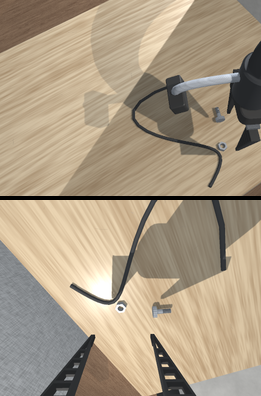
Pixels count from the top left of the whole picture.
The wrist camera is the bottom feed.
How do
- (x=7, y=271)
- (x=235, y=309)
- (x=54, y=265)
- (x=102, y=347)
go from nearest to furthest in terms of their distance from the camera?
1. (x=54, y=265)
2. (x=235, y=309)
3. (x=102, y=347)
4. (x=7, y=271)

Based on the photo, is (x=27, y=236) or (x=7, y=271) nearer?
(x=27, y=236)

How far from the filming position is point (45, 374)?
45.1 cm

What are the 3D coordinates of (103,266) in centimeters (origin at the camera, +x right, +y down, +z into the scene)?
(-4.2, -4.7, 18.4)

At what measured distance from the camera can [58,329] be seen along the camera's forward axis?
1.911 ft

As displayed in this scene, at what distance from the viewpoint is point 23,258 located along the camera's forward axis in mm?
181

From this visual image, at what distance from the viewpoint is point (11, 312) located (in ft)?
1.456

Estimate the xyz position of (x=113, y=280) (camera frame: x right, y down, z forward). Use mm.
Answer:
(-27, -27, 194)

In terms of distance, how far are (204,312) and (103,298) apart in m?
0.180

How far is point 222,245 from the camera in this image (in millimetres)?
164

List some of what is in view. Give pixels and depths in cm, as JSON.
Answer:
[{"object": "nut", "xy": [119, 309], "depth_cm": 21.2}, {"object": "bolt", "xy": [159, 311], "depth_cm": 20.2}]

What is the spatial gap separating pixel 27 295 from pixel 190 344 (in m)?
0.637

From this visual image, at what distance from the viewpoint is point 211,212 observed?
0.501ft

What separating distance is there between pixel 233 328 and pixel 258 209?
7.45 inches

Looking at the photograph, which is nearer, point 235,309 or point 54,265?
point 54,265

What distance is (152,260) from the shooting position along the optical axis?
179 millimetres

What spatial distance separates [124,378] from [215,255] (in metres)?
1.737

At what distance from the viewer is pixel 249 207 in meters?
0.150
